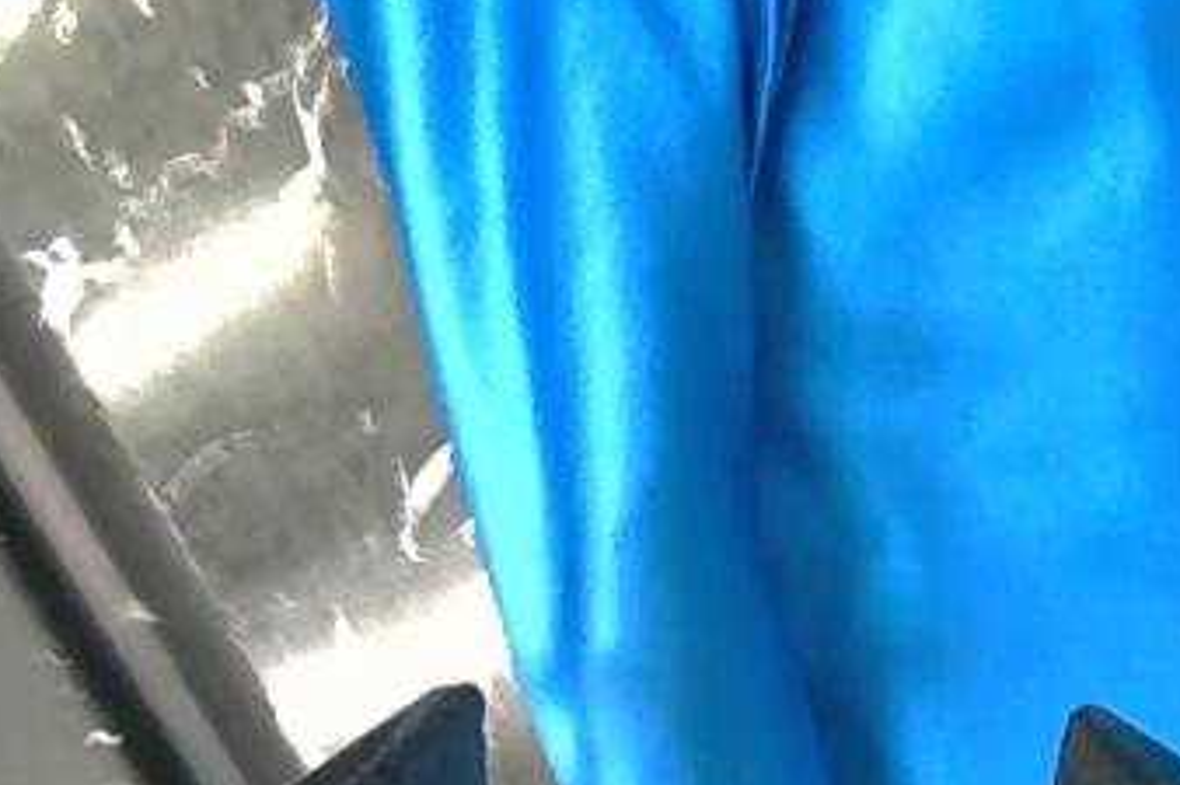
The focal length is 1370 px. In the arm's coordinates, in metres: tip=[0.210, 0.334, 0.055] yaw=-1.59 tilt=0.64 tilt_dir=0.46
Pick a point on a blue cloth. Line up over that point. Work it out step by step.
Blue cloth: at (1035, 326)
Spot straight below the gripper: (852, 604)
Offset right in the image ≈ 0.023 m
Offset up in the image ≈ 0.039 m
Image right, in the arm's axes = (cos(yaw), sin(yaw)) = (cos(-1.59), sin(-1.59)) = (-0.019, -1.000)
Image up, in the arm's axes = (-sin(yaw), cos(yaw)) = (1.000, -0.019)
Move = offset right × image right + offset up × image up = 0.023 × (-0.019, -1.000) + 0.039 × (1.000, -0.019) = (0.039, -0.024) m
New position = tip + move = (0.210, 0.334) + (0.039, -0.024) = (0.249, 0.310) m
Distance to move = √(0.039² + (-0.024)²) = 0.046 m
Lined up before the move (within 0.02 m)? 0.046 ≥ 0.02, so no
